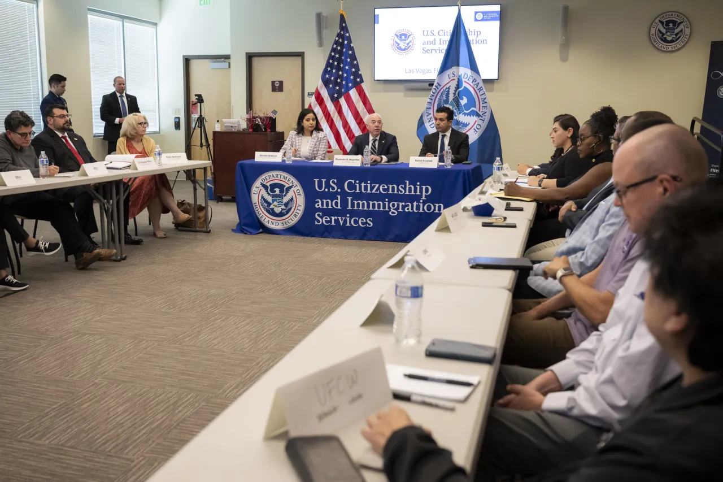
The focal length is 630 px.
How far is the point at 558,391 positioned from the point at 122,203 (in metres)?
4.23

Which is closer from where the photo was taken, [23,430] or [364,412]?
[364,412]

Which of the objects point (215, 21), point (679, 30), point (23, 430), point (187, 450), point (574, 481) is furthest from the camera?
point (215, 21)

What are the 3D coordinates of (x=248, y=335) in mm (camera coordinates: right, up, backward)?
(-605, -507, -3338)

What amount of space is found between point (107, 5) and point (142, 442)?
8.44 m

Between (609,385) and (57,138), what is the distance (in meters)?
5.19

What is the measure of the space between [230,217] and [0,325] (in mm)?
3788

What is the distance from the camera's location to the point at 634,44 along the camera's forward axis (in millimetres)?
7688

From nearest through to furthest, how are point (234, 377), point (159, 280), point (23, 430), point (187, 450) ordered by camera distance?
point (187, 450) < point (23, 430) < point (234, 377) < point (159, 280)

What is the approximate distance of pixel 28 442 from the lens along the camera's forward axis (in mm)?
2242

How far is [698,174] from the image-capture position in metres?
1.58

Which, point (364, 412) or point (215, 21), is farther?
point (215, 21)

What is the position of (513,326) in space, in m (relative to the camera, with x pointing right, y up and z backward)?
(0.52, -0.29, -2.14)

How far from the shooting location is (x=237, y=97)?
31.3 ft

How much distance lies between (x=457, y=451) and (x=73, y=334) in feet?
9.37

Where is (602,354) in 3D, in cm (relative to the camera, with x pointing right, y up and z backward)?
(55, -26, -141)

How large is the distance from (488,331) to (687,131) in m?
0.80

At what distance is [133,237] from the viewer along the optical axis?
5777 millimetres

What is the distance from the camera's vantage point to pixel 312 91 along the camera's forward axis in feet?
29.7

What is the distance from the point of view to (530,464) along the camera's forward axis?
1.40 m

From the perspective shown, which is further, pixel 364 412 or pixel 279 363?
pixel 279 363

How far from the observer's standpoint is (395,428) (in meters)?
1.03

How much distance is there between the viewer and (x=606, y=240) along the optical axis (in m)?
2.30
